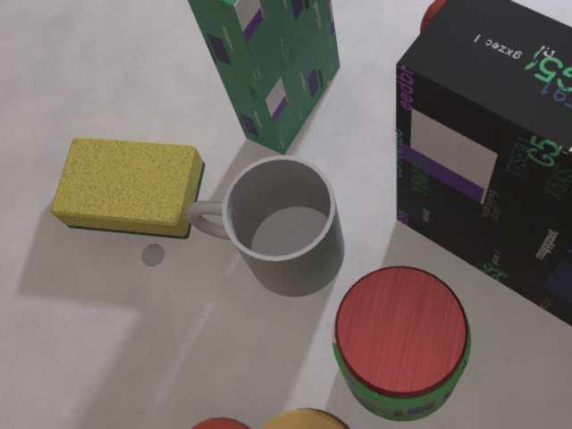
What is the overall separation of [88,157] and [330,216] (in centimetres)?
22.4

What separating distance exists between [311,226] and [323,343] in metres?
0.091

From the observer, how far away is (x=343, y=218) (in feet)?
1.696

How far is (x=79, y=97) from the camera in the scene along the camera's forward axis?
0.603 m

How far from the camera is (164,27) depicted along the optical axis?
0.619m

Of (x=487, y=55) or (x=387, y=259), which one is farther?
(x=387, y=259)

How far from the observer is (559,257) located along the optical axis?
384 millimetres

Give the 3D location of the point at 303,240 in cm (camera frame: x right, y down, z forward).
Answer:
(1.3, 2.0, 51.1)

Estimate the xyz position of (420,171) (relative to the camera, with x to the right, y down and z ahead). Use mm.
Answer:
(83, -27, 409)

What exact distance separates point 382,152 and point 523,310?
162mm

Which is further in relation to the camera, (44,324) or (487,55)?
(44,324)

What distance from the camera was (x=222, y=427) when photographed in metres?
0.421

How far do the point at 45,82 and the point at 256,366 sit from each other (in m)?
0.337

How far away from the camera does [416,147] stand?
0.386m

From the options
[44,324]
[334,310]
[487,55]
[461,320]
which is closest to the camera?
[487,55]

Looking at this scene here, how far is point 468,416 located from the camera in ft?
1.468

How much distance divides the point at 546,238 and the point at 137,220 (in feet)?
0.966

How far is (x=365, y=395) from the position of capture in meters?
0.375

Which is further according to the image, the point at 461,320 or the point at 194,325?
the point at 194,325

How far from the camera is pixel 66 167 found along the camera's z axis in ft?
1.759

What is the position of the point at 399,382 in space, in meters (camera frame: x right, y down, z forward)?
(0.061, 0.090, 0.356)

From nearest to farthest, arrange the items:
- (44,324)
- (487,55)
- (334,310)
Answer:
(487,55), (334,310), (44,324)

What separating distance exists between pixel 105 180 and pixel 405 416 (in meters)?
0.289
